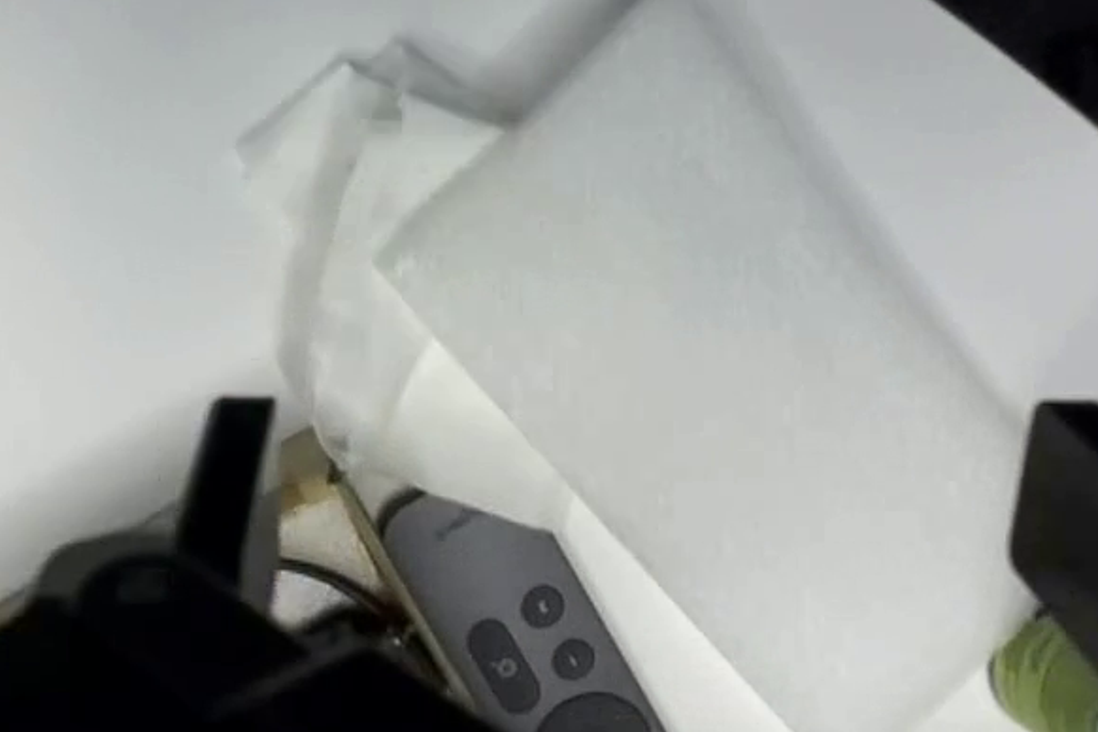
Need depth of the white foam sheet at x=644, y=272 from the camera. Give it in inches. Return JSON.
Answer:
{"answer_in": 15.6}
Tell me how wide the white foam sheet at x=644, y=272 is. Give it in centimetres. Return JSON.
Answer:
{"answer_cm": 11.6}
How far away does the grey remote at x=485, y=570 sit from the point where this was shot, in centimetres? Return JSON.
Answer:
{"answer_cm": 40.5}
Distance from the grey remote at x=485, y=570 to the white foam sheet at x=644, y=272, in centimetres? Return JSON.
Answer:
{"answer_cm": 9.8}
